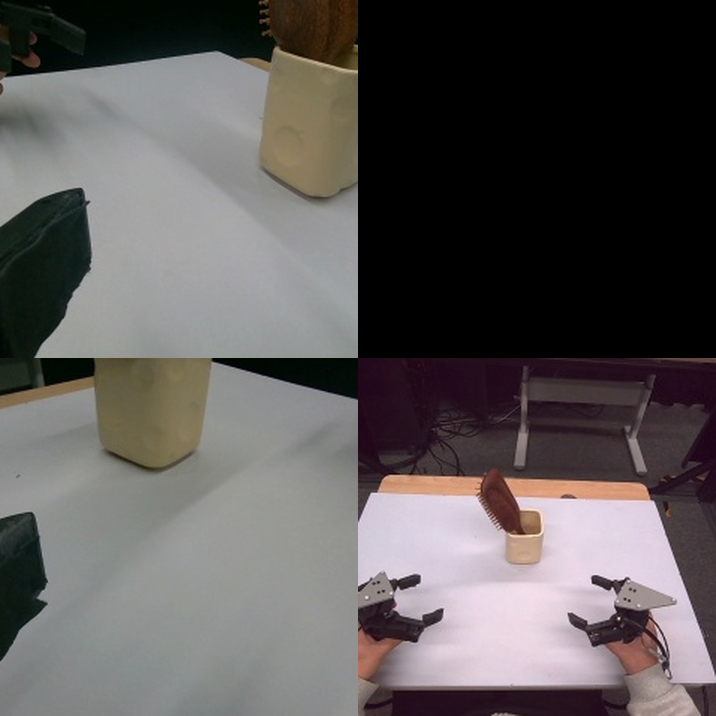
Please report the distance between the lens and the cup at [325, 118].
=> approx. 21.9 centimeters
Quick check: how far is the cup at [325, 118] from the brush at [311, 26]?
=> approx. 7.2 centimeters
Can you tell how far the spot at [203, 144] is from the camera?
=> approx. 34.7 centimeters
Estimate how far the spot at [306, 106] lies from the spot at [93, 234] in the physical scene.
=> approx. 18.0 centimeters
